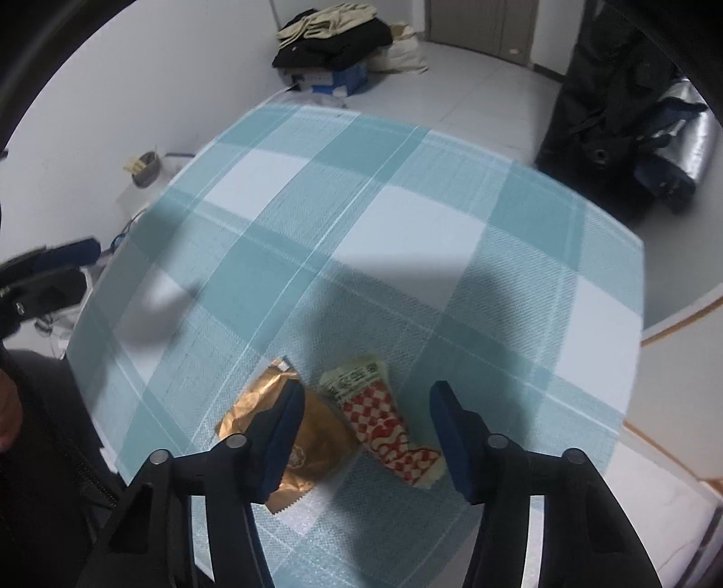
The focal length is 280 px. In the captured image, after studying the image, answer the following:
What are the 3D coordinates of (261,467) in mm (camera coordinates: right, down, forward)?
(-30, 44, 66)

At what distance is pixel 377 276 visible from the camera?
155mm

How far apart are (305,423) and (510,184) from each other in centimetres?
20.6

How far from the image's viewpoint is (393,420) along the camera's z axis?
0.384 feet

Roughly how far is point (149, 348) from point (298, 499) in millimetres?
146

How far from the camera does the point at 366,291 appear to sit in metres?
0.153

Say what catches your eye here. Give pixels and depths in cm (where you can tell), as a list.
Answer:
- gold wrapper (294, 443)
- desk (407, 226): 16.5 cm
- red-and-white checked wrapper (384, 419): 11.8 cm

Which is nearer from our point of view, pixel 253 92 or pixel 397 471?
pixel 397 471

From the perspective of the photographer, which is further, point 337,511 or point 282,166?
point 282,166

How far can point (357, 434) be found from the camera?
0.122 m

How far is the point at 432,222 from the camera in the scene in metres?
0.164

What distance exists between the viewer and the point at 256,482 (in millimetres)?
62

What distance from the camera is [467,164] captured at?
0.180 m

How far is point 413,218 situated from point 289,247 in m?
0.081

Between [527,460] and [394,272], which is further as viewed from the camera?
[394,272]

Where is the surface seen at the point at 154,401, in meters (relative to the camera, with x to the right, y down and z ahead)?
(-0.145, 0.060, 0.141)

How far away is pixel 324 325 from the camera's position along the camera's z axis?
0.148 metres

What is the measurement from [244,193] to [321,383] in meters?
0.163
